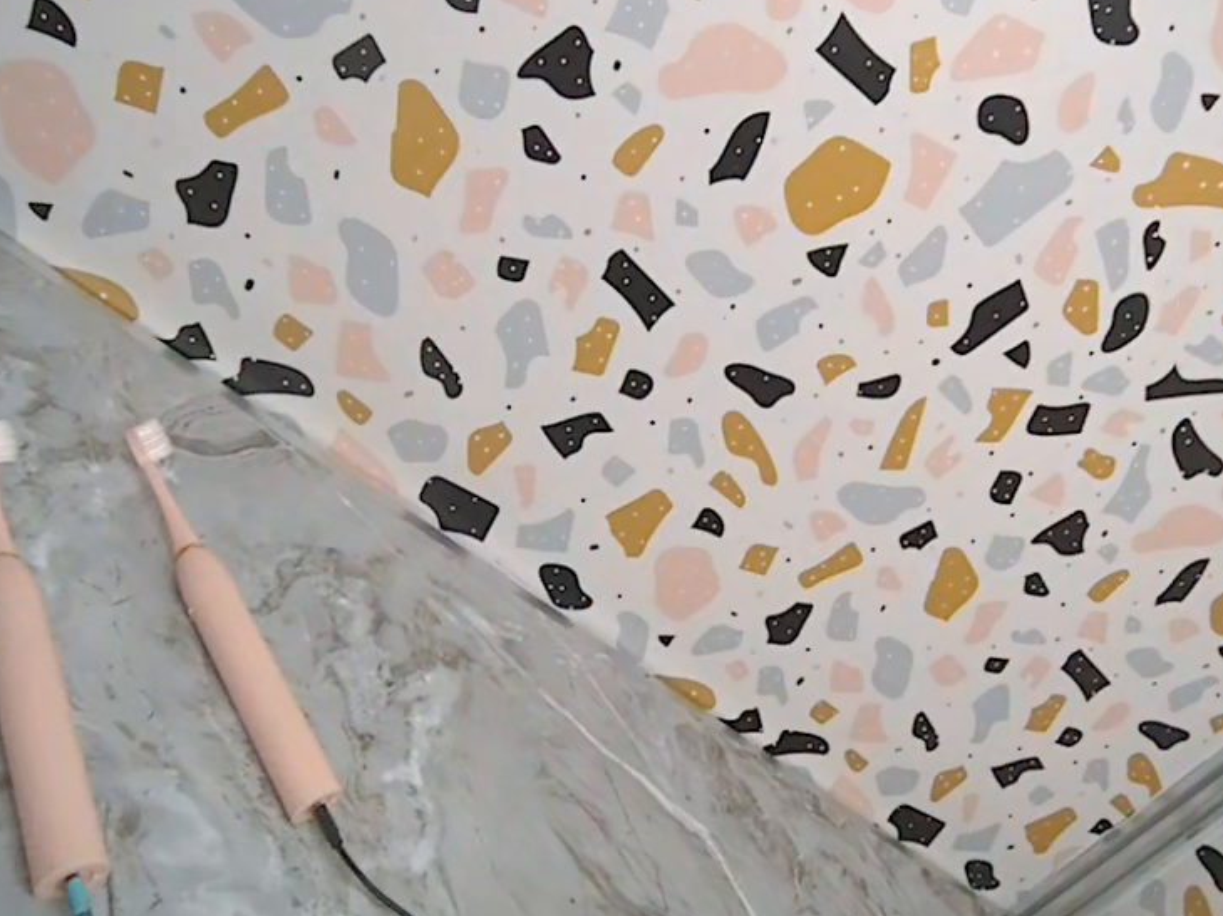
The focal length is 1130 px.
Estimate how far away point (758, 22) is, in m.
0.652
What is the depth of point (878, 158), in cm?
70.2
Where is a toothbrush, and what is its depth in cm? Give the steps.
Pixel: (273, 717)
Edges: (131, 432), (321, 813)
Span in pixels = sqrt((321 - 131)^2 + (813 - 432)^2) = 426 px
Actual span: about 20.8 cm
Distance from the camera = focal length * actual span / span in pixels = 1130 * 20.8 / 426 = 55.2 cm
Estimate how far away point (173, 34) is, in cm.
61.5
